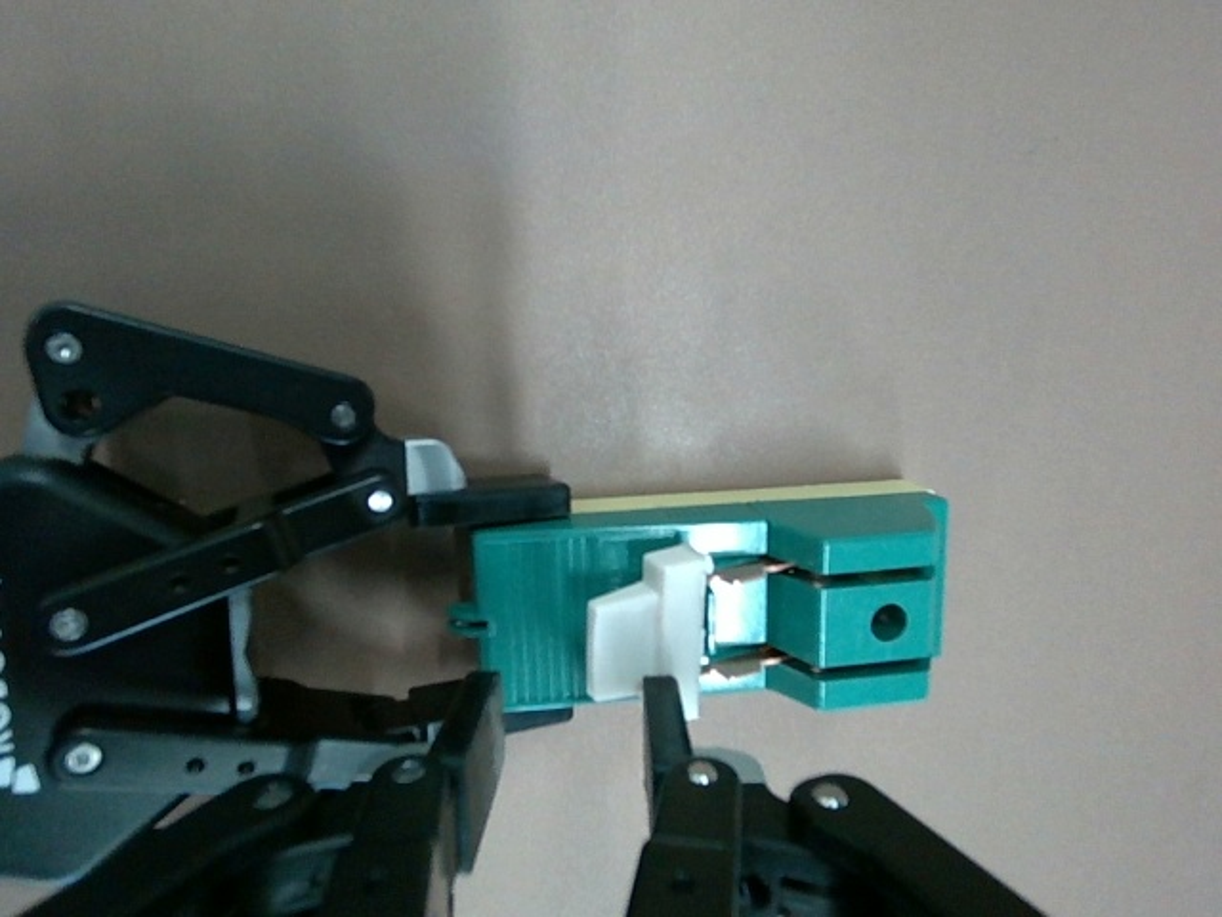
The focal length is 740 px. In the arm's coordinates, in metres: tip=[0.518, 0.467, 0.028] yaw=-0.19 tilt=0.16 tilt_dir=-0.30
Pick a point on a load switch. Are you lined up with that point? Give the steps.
Load switch: pixel (545, 602)
Where the gripper would land: (563, 710)
Gap right in the image ≈ -0.003 m
Gap up in the image ≈ 0.027 m
Image right, in the arm's axes = (cos(yaw), sin(yaw)) = (cos(-0.19), sin(-0.19)) = (0.982, -0.189)
Image up, in the arm's axes = (-sin(yaw), cos(yaw)) = (0.189, 0.982)
Move = gap right × image right + gap up × image up = -0.003 × (0.982, -0.189) + 0.027 × (0.189, 0.982) = (0.002, 0.027) m
Goal = tip + move = (0.518, 0.467) + (0.002, 0.027) = (0.520, 0.494) m
Length of the move = √(0.002² + 0.027²) = 0.027 m
Lined up (within 0.02 m)? 0.027 ≥ 0.02, so no
